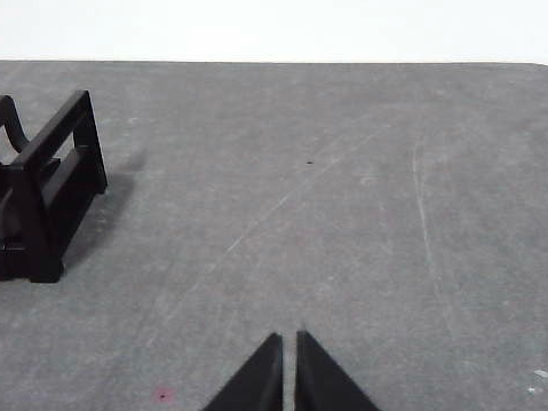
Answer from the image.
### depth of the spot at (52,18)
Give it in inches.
26.2

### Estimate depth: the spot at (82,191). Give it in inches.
14.7

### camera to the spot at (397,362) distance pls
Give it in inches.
10.4

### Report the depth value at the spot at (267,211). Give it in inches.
15.3

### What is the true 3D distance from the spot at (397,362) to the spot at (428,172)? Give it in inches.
8.8

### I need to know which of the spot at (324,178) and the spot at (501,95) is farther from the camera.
spot at (501,95)

